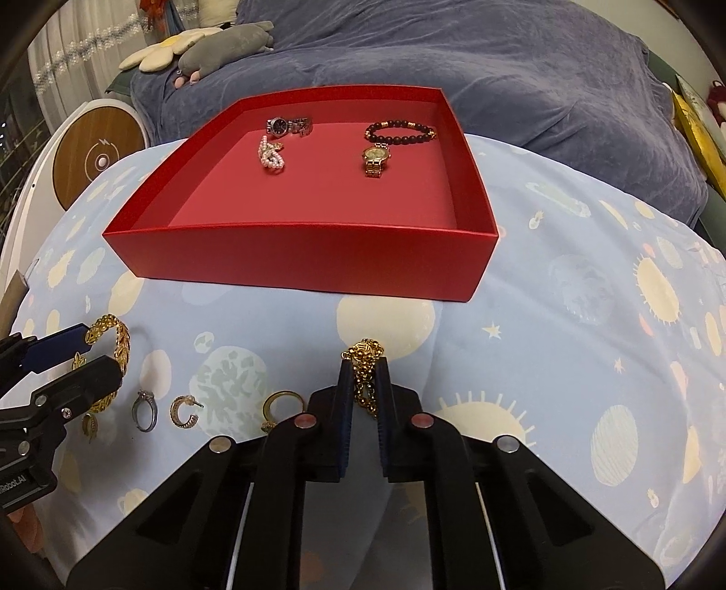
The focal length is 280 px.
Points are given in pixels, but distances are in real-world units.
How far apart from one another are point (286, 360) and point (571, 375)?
152mm

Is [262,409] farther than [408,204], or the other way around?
[408,204]

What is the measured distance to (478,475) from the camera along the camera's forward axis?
64 millimetres

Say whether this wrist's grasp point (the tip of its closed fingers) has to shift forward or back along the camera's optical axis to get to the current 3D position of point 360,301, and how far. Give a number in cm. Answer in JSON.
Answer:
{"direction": "forward", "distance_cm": 1.9}

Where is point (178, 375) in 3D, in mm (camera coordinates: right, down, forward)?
(-103, 45, 126)

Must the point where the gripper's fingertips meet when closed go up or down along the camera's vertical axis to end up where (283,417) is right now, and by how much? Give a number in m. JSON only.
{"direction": "down", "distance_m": 0.020}

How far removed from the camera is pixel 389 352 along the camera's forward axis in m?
0.132

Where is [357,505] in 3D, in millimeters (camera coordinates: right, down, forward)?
(-3, 88, 93)

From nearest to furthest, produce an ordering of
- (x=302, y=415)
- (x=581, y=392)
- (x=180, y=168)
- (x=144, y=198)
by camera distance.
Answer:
(x=302, y=415)
(x=581, y=392)
(x=144, y=198)
(x=180, y=168)

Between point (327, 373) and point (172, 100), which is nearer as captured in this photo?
point (327, 373)

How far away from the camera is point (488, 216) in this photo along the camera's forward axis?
112 millimetres

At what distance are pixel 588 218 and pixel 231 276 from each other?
28.2 cm

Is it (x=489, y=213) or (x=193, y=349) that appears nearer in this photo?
(x=489, y=213)

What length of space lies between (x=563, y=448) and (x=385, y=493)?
90 mm

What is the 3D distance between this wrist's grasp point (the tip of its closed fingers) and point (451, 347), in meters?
0.044

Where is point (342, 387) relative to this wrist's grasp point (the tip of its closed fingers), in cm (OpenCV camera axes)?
(-0.9, -0.2, -2.9)

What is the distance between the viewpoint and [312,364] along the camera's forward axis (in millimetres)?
130

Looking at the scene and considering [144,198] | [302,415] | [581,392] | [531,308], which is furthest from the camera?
[144,198]

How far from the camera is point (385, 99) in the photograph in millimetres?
252

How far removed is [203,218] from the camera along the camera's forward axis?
19.7cm

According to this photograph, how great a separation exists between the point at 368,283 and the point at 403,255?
2.8 cm

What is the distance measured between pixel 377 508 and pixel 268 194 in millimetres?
221

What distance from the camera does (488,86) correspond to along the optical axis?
1.627 ft

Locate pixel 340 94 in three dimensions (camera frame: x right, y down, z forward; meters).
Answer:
(-0.025, -0.222, 0.251)

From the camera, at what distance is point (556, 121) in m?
0.482

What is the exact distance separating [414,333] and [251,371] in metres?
0.084

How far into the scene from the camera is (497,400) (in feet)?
0.377
